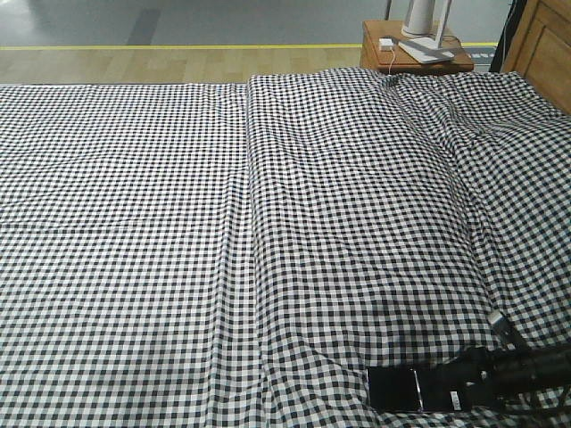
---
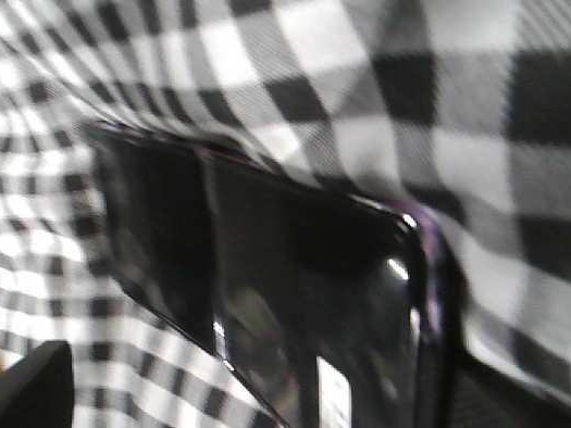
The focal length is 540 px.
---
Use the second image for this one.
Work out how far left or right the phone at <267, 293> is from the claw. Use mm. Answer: 5 right
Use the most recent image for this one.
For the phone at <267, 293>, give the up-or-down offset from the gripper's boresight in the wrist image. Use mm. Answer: 10 up
